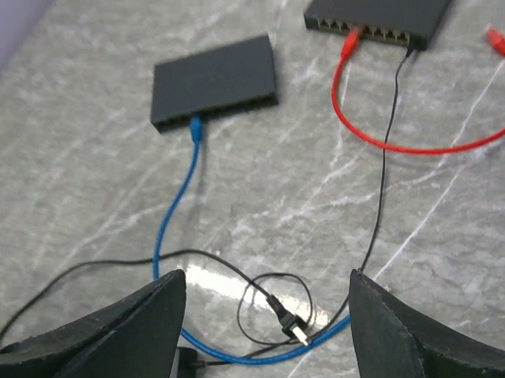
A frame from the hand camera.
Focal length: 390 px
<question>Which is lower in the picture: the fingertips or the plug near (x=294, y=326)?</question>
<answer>the plug near (x=294, y=326)</answer>
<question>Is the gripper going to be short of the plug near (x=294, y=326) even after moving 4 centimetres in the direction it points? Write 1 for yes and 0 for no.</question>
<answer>1</answer>
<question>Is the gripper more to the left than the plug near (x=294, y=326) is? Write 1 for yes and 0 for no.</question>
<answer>1</answer>
